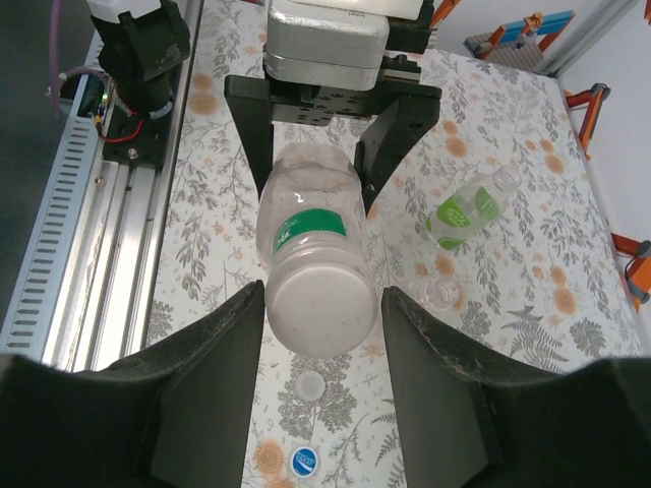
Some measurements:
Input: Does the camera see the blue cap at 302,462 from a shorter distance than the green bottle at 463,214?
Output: yes
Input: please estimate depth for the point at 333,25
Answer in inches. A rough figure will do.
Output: ~5 in
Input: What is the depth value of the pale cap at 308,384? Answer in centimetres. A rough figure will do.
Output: ~44 cm
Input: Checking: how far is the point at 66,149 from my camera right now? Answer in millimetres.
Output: ~481 mm
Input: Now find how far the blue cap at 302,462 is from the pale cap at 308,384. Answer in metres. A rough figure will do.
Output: ~0.08 m
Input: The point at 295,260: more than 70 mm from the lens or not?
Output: yes
